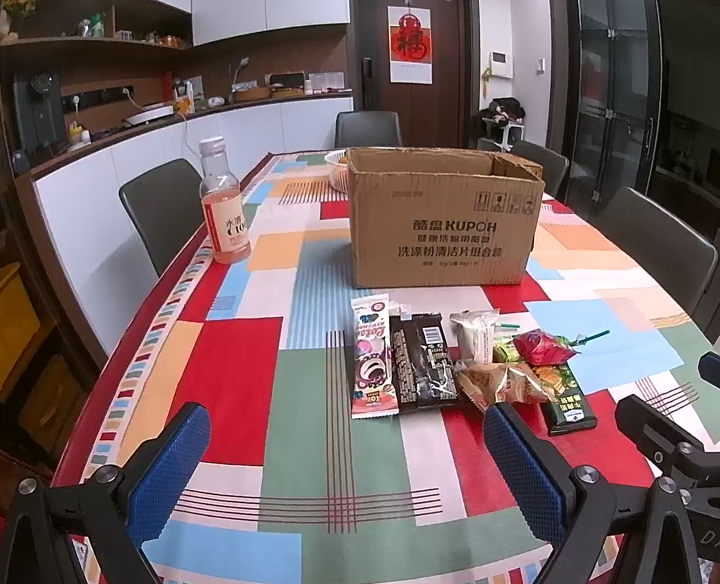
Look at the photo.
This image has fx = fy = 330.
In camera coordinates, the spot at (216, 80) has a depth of 193 centimeters.
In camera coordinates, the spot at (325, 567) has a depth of 16 centimeters.
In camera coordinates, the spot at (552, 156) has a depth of 88 centimeters.
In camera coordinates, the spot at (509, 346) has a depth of 31 centimeters.
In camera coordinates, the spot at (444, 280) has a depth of 42 centimeters.
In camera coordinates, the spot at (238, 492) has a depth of 21 centimeters.
